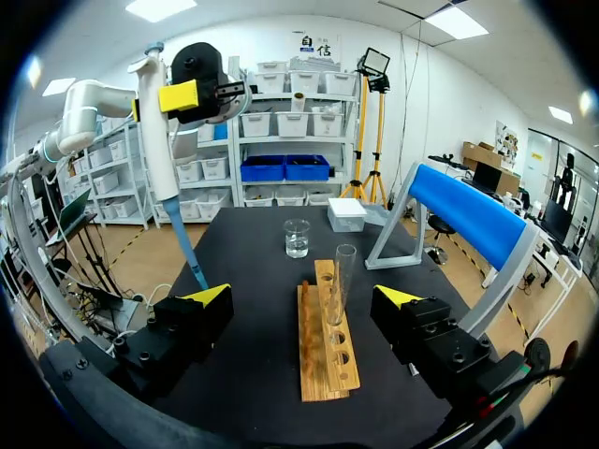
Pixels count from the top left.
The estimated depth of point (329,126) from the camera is 1.68 m.
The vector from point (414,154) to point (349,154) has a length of 1.04 m.
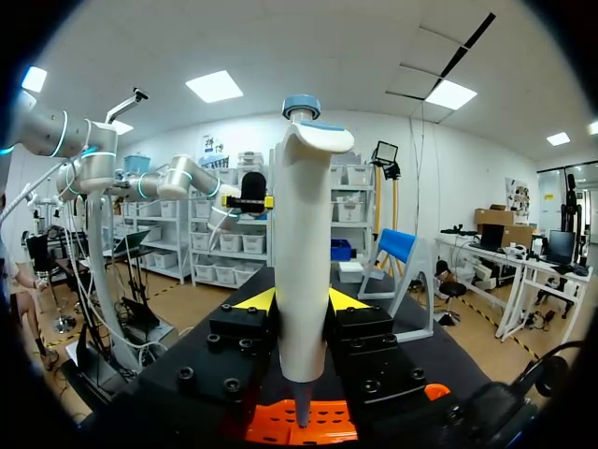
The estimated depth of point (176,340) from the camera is 0.92 m.
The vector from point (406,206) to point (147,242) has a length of 4.12 m.
